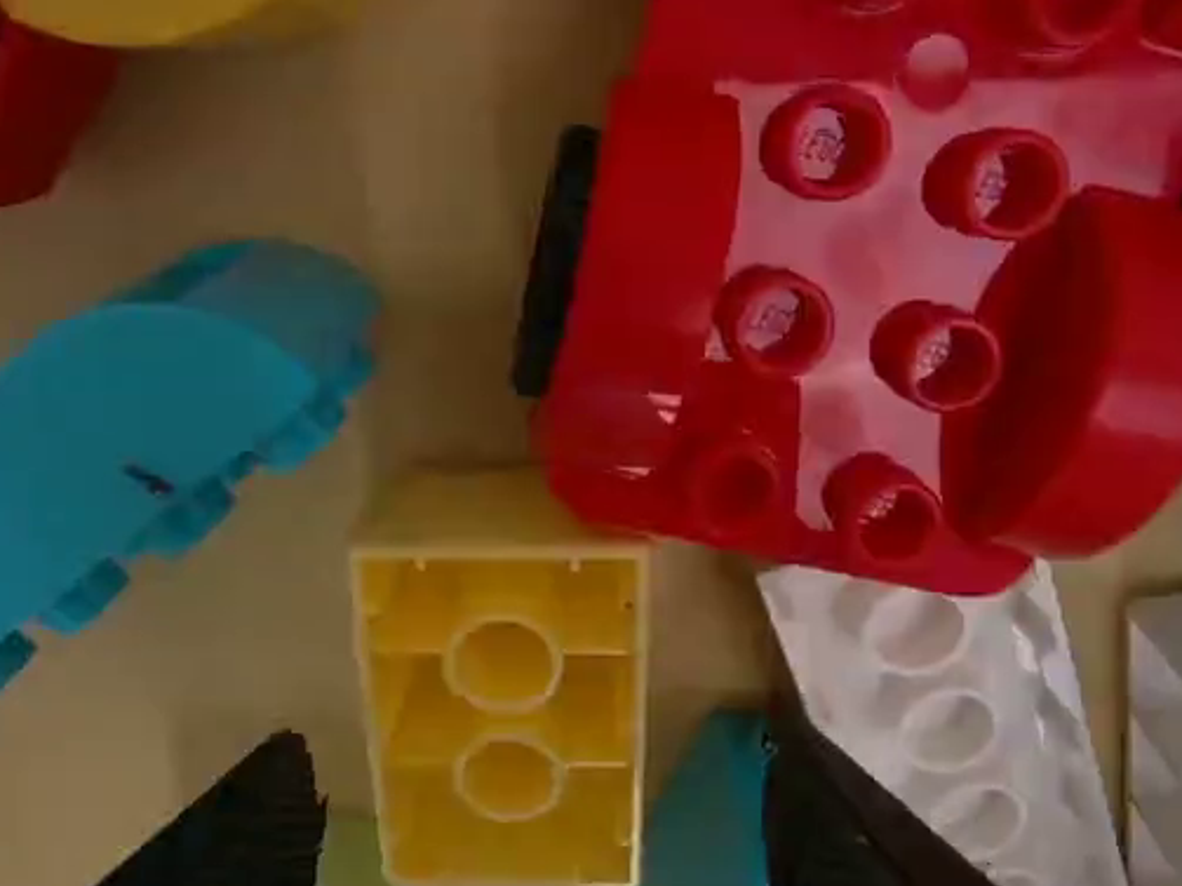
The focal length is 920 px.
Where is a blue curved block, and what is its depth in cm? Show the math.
Location: (71, 457)
Endpoints: (9, 357), (159, 555)
Apparent span = √((159 - 9)² + (555 - 357)²) = 248 px
True span ≈ 2.4 cm
Distance = focal length · true span / apparent span = 920 · 2.4 / 248 = 8.9 cm
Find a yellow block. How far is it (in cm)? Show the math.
Location: (504, 727)
Endpoints: (492, 884), (503, 468)
Apparent span = √((503 - 492)² + (884 - 468)²) = 416 px
True span ≈ 5.0 cm
Distance = focal length · true span / apparent span = 920 · 5.0 / 416 = 11.1 cm
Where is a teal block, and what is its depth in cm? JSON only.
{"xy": [699, 868], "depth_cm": 11.6}
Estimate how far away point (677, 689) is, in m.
0.128
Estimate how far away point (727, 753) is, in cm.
12.3
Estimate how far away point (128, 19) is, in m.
0.072
